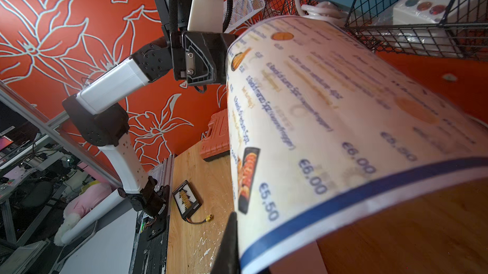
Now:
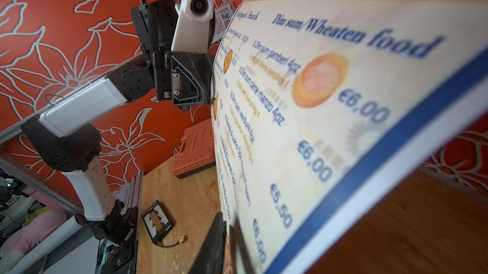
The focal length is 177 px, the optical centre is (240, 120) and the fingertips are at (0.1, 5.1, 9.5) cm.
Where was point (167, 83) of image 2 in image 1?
[182, 63]
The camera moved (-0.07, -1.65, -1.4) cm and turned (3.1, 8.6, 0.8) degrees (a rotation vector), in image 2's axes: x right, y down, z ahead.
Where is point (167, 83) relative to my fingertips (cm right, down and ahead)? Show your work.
Match in image 1: (182, 63)
Lens distortion: small, but non-square pixels can throw off triangulation
Depth ~ 26.4 cm
Right of the camera ~ -10.9 cm
Down from the camera ~ -5.1 cm
From the fingertips = (right, down, depth) - fingertips = (-10.9, -5.1, 26.4) - (0.1, 5.1, 9.5) = (-11.0, -10.2, 16.9) cm
Between the fingers? no
